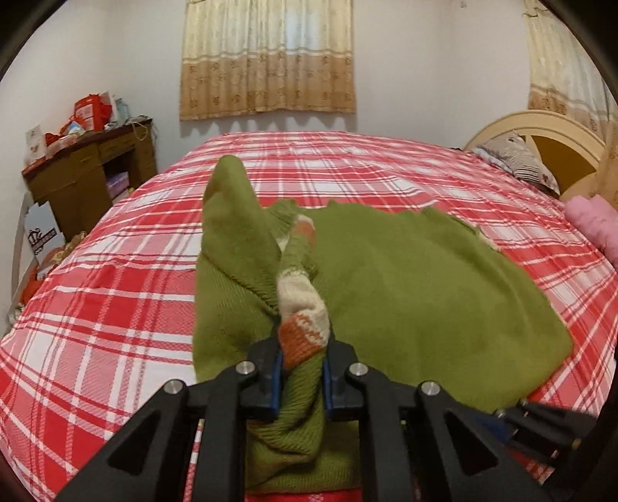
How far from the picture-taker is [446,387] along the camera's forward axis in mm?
109

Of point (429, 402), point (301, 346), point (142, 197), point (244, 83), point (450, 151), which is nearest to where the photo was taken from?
point (429, 402)

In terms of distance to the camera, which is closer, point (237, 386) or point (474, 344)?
point (237, 386)

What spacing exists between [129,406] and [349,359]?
128 mm

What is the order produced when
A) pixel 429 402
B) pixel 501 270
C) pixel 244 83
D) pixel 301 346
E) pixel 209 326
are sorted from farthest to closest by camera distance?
pixel 244 83
pixel 501 270
pixel 209 326
pixel 301 346
pixel 429 402

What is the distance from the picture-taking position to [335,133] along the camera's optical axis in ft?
3.529

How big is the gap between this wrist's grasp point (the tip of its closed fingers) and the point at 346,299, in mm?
53

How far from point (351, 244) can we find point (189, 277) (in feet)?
0.519

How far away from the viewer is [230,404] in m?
0.062

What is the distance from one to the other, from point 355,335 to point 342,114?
2122 millimetres

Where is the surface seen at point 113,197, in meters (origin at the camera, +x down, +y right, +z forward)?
(-0.483, -1.383, 1.286)

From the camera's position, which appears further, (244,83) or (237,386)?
(244,83)

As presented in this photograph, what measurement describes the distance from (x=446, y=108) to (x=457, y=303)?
243.8cm

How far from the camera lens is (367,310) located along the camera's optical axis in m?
0.161

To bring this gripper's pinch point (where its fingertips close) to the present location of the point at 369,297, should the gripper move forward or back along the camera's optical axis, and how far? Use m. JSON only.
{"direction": "forward", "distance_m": 0.042}

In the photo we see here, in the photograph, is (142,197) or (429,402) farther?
(142,197)

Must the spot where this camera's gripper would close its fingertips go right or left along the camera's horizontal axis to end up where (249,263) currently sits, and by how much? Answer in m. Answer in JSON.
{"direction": "left", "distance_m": 0.034}

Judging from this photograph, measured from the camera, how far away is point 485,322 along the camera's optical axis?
14.1cm

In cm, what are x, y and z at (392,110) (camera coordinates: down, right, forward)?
(-138.9, 83.0, 172.0)

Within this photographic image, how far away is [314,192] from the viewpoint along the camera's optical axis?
0.373 m

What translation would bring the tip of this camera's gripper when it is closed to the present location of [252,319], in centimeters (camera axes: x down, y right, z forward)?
(-0.2, -2.8, 0.0)

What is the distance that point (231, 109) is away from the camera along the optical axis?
1605 mm

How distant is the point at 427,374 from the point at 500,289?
0.135m

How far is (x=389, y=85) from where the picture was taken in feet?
5.140

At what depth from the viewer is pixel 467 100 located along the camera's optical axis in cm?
127.6

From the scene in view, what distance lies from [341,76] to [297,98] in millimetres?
426

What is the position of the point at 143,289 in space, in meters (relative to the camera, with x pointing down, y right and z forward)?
(0.023, -0.139, 0.173)
